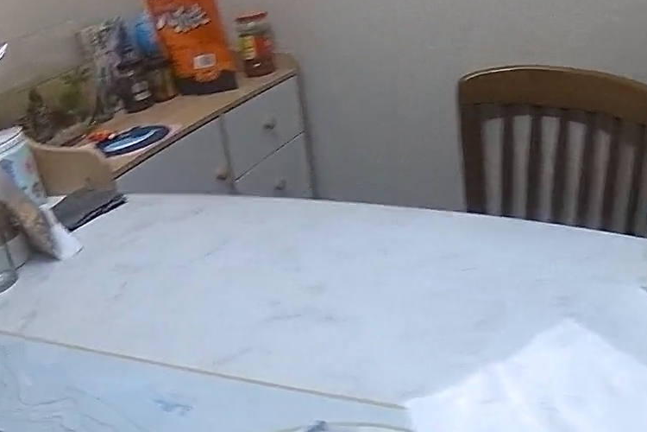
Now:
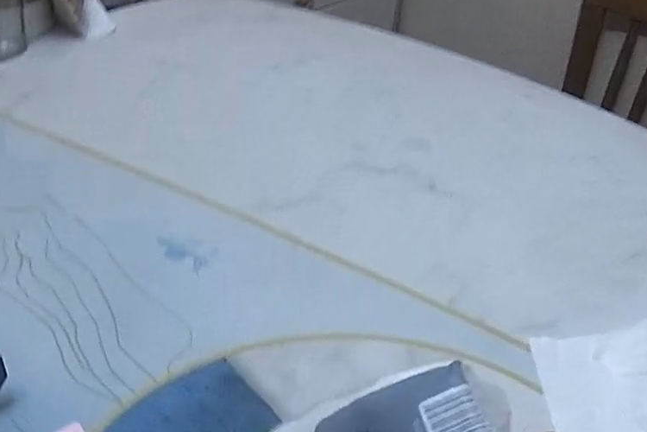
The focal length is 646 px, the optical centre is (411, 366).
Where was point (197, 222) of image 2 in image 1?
[178, 383]
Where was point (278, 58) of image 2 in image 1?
[208, 245]
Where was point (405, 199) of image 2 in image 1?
[312, 331]
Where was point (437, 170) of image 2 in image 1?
[333, 303]
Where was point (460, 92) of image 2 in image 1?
[345, 235]
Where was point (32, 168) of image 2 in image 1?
[55, 370]
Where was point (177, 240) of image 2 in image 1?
[167, 398]
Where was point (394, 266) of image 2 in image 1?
[309, 379]
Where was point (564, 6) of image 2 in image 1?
[444, 110]
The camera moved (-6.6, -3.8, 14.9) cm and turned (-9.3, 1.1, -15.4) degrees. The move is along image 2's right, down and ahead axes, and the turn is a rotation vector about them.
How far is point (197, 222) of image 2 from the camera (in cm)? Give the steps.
Same point in image 1: (178, 383)
Lens distortion: too large to triangulate
Estimated depth: about 32.2 cm
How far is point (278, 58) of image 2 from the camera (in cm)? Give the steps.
Same point in image 1: (208, 245)
Lens distortion: too large to triangulate
Estimated depth: about 47.7 cm
